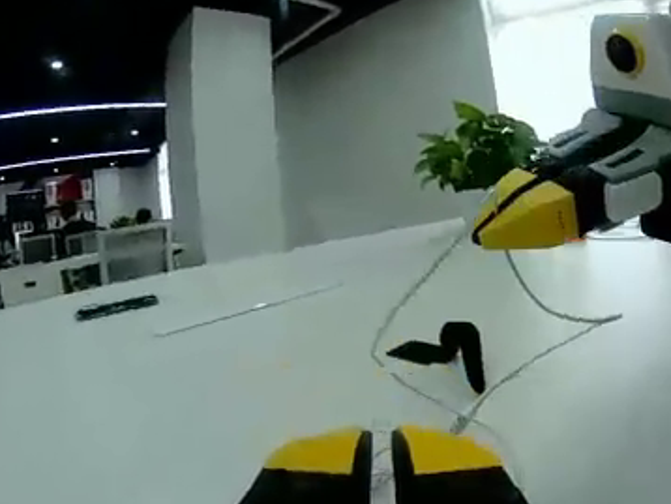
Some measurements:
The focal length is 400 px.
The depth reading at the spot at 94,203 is 443.5 centimetres.
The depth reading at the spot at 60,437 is 19.0 centimetres.
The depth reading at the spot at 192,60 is 244.6 centimetres.
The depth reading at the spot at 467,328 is 25.4 centimetres.
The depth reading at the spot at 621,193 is 14.3 centimetres.
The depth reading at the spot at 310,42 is 332.8 centimetres.
